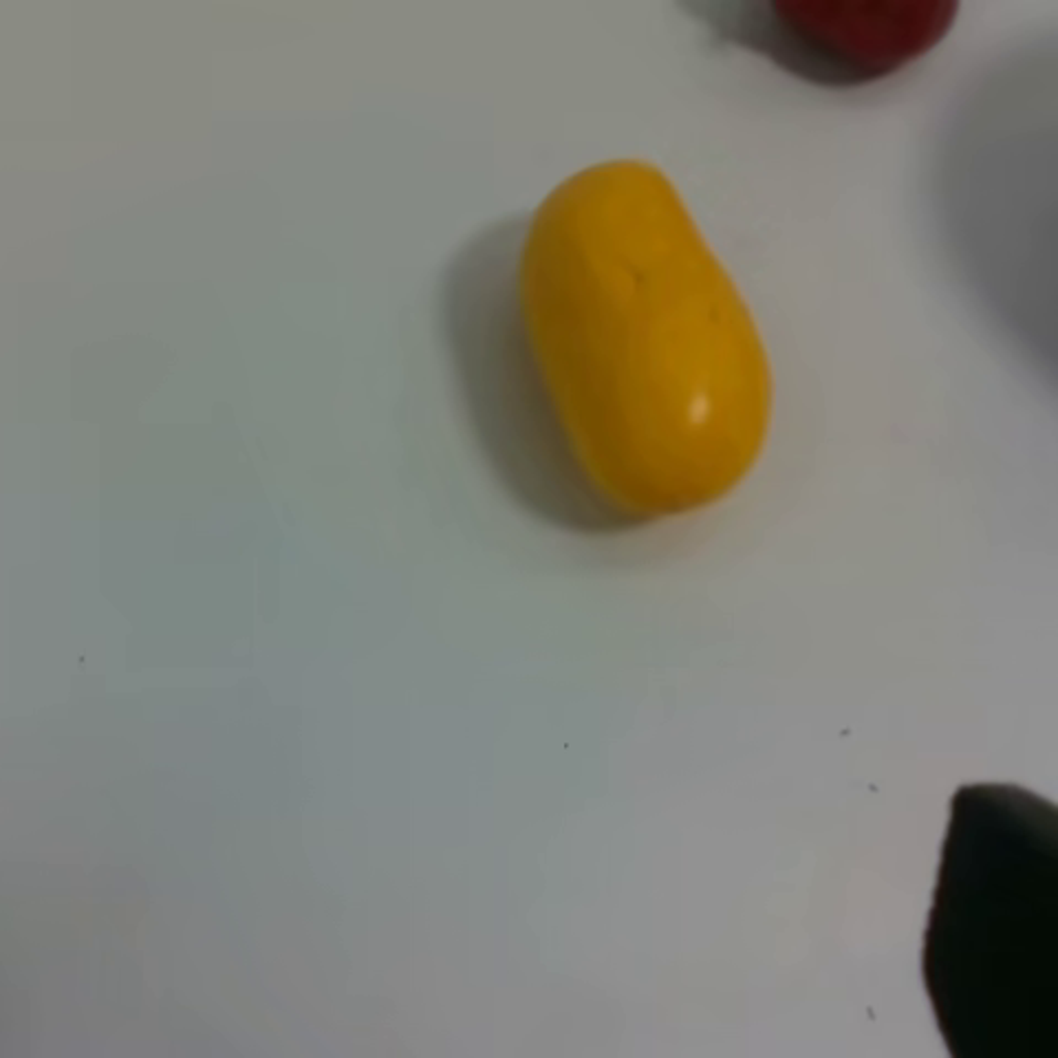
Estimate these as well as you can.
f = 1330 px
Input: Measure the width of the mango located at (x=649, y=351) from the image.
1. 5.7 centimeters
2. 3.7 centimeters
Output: 1
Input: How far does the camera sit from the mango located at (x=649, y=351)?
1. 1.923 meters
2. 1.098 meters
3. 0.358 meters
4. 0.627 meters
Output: 3
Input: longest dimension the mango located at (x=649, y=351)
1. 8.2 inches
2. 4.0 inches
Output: 2
